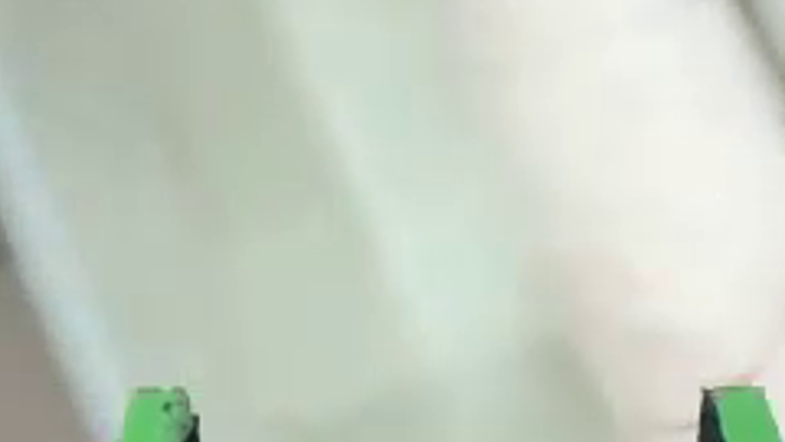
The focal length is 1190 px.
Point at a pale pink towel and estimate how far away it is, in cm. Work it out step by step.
Position in the image: (685, 204)
Opposite edges: (497, 125), (748, 21)
Size in pixels = √((748 − 497)² + (125 − 21)²) = 272 px
Actual size ≈ 6.5 cm
Distance = focal length × actual size ÷ size in pixels = 1190 × 6.5 ÷ 272 = 28.4 cm
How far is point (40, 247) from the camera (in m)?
0.202
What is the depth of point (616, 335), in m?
0.288
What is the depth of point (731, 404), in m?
0.144
